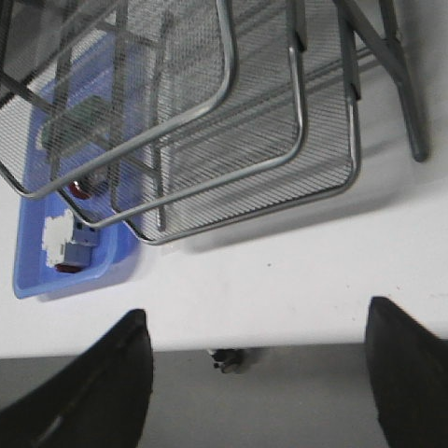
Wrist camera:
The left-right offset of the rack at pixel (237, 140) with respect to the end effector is 15 millimetres to the left.
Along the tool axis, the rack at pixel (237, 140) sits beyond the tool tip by 295 millimetres.
